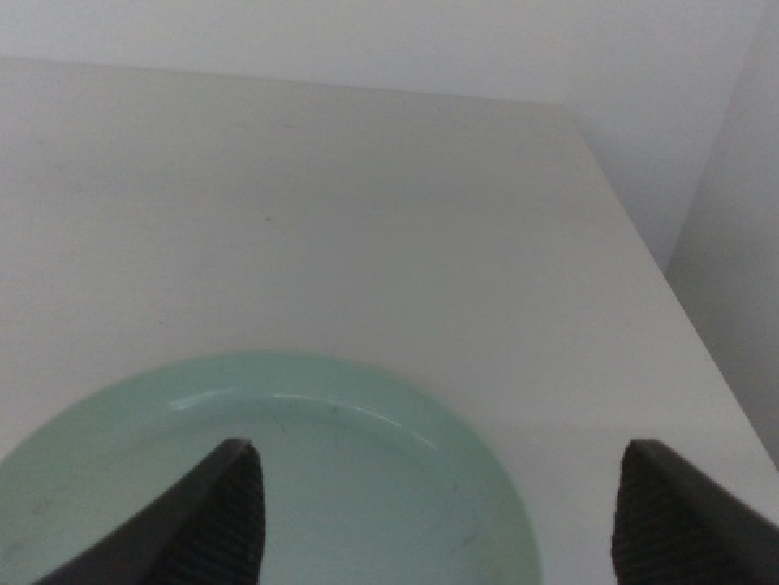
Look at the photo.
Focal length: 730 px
sensor-to-pale mint green bowl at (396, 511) distance ... 26.5 cm
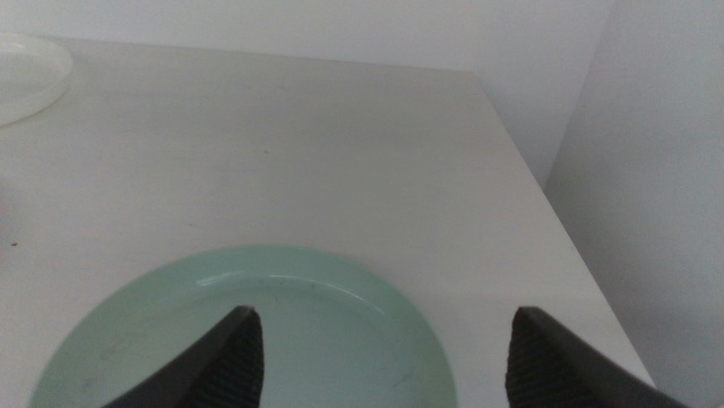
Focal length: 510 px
sensor-to-pale mint green bowl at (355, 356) distance ... 26.4 cm
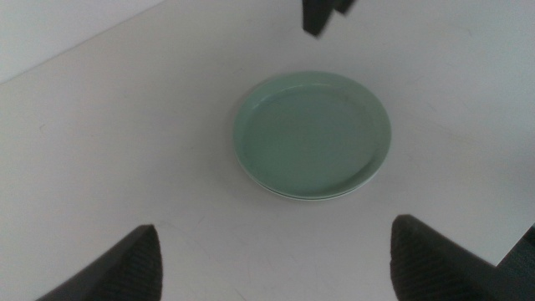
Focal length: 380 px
sensor-to-mint green bowl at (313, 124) distance ... 47.6 cm
